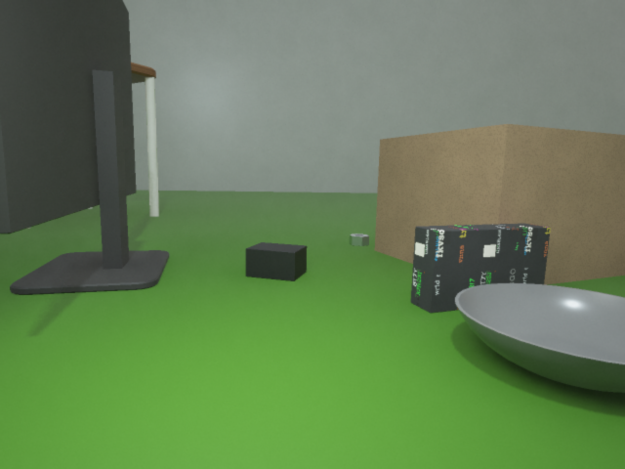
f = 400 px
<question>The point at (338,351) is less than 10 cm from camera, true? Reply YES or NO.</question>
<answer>NO</answer>
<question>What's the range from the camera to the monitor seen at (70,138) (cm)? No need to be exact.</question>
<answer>Approximately 45 cm.</answer>
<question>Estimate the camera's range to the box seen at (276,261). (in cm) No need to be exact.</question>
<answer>57 cm from the camera.</answer>
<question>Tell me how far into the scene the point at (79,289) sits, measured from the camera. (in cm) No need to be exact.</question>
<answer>Estimated at 50 cm.</answer>
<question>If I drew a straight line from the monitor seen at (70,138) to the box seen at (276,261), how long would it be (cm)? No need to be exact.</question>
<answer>About 29 cm.</answer>
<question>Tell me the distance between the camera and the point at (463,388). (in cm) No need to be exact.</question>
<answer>It's about 30 cm away.</answer>
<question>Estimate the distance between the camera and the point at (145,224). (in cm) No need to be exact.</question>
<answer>Depth: 113 cm.</answer>
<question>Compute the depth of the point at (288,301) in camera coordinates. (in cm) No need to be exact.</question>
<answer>48 cm.</answer>
